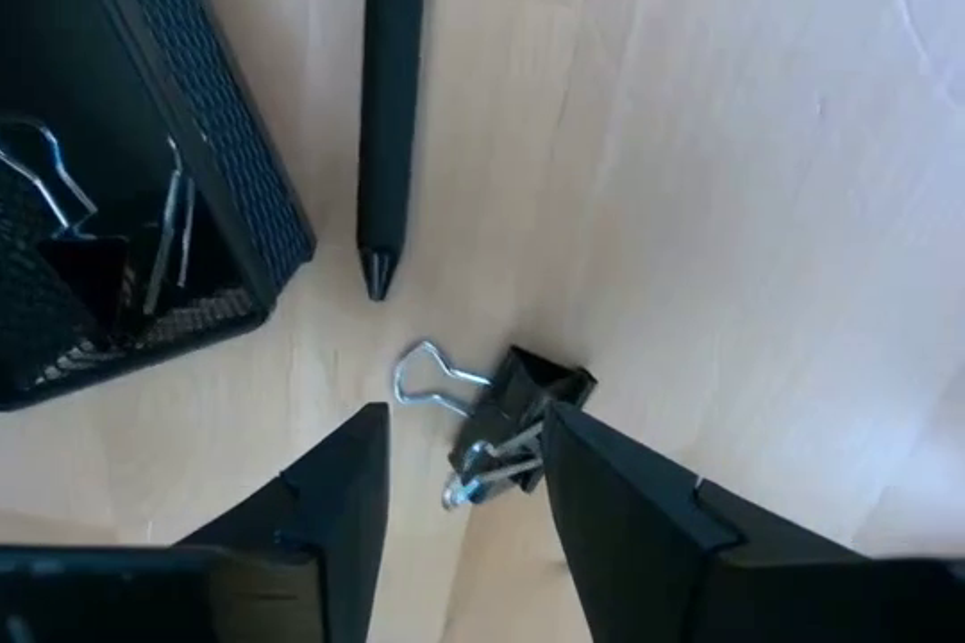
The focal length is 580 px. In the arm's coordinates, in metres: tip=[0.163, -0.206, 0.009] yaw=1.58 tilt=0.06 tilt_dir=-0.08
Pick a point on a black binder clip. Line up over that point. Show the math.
Black binder clip: pixel (510, 429)
Where the gripper would land: (444, 373)
Gap right in the picture ≈ 0.014 m
Gap up in the picture ≈ -0.009 m
Picture right, in the arm's axes = (cos(yaw), sin(yaw)) = (cos(1.58), sin(1.58)) = (-0.009, 1.000)
Picture up, in the arm's axes = (-sin(yaw), cos(yaw)) = (-1.000, -0.009)
Move = gap right × picture right + gap up × picture up = 0.014 × (-0.009, 1.000) + (-0.009) × (-1.000, -0.009) = (0.009, 0.014) m
New position = tip + move = (0.163, -0.206) + (0.009, 0.014) = (0.172, -0.192) m
Length of the move = √(0.009² + 0.014²) = 0.017 m
Already lined up (within 0.02 m)? 0.017 < 0.02, so yes
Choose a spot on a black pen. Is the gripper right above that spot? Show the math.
Black pen: pixel (390, 133)
Where the gripper would land: (444, 373)
Gap right in the picture ≈ -0.012 m
Gap up in the picture ≈ 0.052 m
Picture right, in the arm's axes = (cos(yaw), sin(yaw)) = (cos(1.58), sin(1.58)) = (-0.009, 1.000)
Picture up, in the arm's axes = (-sin(yaw), cos(yaw)) = (-1.000, -0.009)
Move = gap right × picture right + gap up × picture up = -0.012 × (-0.009, 1.000) + 0.052 × (-1.000, -0.009) = (-0.052, -0.012) m
New position = tip + move = (0.163, -0.206) + (-0.052, -0.012) = (0.111, -0.218) m
Length of the move = √((-0.052)² + (-0.012)²) = 0.053 m
Lined up (within 0.02 m)? 0.053 ≥ 0.02, so no
